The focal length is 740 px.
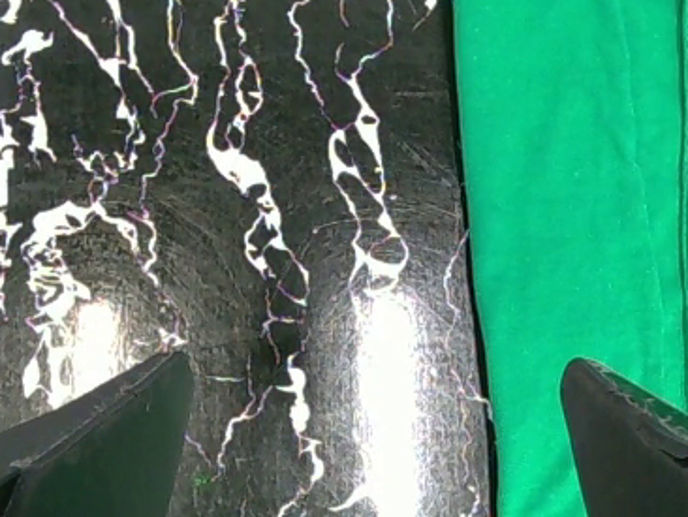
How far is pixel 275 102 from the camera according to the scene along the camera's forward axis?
33.9 centimetres

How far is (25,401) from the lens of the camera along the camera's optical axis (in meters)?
0.317

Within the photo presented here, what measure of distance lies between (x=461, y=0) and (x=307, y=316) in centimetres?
16.5

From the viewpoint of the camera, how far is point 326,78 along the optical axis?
0.343 meters

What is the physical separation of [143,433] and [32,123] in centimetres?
24.1

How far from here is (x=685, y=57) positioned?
36.0 cm

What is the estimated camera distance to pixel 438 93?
349 millimetres

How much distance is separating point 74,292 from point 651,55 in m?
0.296

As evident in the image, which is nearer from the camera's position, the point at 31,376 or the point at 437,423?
the point at 31,376

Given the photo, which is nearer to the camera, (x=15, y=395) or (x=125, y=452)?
(x=125, y=452)

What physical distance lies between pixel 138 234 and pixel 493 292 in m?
0.163

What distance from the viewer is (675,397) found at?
1.156 ft

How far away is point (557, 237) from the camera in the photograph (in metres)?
0.346

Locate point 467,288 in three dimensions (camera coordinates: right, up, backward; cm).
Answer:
(5.9, -1.4, -34.5)

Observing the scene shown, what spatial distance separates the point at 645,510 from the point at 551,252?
0.250 meters

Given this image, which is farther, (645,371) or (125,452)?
(645,371)

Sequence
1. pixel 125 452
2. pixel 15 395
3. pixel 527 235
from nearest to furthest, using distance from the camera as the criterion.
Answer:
pixel 125 452 → pixel 15 395 → pixel 527 235

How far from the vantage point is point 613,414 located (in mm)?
119

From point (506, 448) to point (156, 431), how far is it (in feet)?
0.782

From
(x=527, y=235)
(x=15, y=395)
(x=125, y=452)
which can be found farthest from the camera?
(x=527, y=235)

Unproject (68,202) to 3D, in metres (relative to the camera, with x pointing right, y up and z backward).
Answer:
(-0.119, 0.024, -0.324)

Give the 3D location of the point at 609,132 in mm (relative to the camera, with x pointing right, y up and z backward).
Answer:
(130, 61, -352)

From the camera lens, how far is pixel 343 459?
1.090 ft
